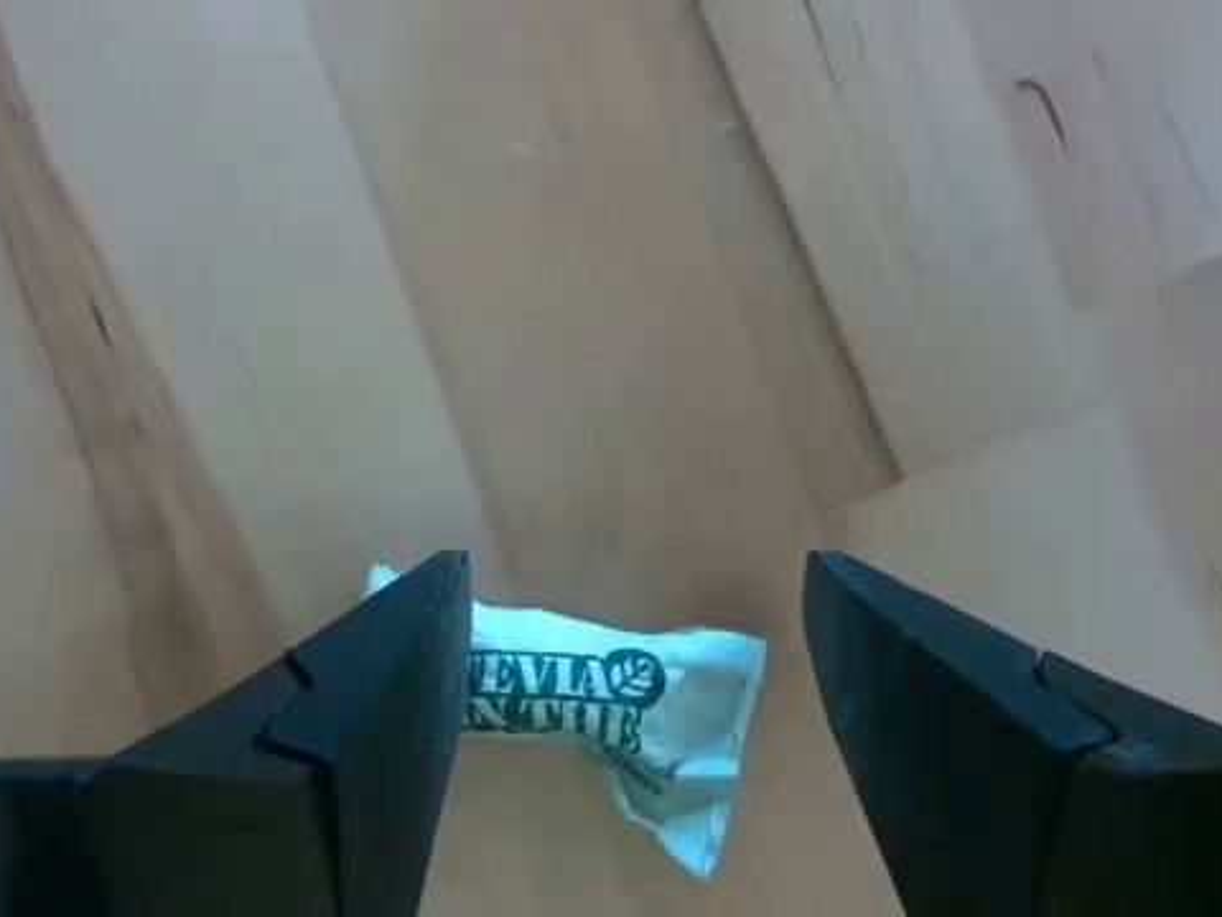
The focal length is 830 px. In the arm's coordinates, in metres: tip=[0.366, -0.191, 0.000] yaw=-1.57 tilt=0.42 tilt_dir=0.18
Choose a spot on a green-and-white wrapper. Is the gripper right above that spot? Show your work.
Green-and-white wrapper: pixel (647, 696)
Spot straight below the gripper: (656, 592)
Offset right in the image ≈ -0.001 m
Offset up in the image ≈ -0.012 m
Image right, in the arm's axes = (cos(yaw), sin(yaw)) = (cos(-1.57), sin(-1.57)) = (0.001, -1.000)
Image up, in the arm's axes = (-sin(yaw), cos(yaw)) = (1.000, 0.001)
Move = offset right × image right + offset up × image up = -0.001 × (0.001, -1.000) + (-0.012) × (1.000, 0.001) = (-0.012, 0.001) m
Goal = tip + move = (0.366, -0.191) + (-0.012, 0.001) = (0.354, -0.190) m
Distance to move = √((-0.012)² + 0.001²) = 0.012 m
Lined up (within 0.02 m)? 0.012 < 0.02, so yes
